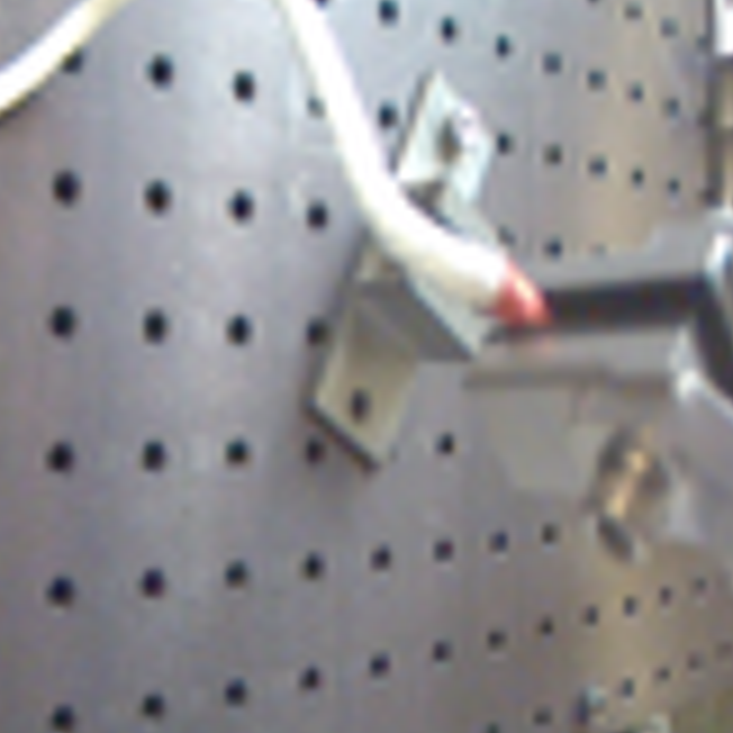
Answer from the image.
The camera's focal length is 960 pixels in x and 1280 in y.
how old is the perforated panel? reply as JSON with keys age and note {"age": null, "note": "can't tell from the photo"}
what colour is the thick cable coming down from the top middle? white or cream
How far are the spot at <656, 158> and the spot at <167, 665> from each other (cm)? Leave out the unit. 24.3
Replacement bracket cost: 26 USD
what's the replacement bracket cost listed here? The replacement bracket cost is listed as 26 USD.
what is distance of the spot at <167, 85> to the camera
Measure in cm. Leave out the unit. 24.6
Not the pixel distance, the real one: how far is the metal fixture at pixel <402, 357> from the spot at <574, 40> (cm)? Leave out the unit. 12.2
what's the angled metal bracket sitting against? a panel full of holes
